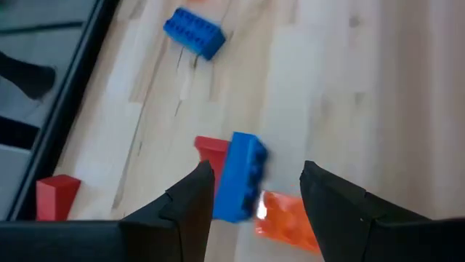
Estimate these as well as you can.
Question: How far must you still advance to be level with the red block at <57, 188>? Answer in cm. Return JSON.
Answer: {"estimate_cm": 10.4}

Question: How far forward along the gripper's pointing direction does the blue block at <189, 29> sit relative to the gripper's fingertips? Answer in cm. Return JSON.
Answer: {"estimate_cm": 16.9}

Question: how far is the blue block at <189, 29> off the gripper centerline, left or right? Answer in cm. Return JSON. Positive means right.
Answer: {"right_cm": -5.7}

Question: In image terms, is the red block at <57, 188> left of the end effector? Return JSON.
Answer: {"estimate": true}

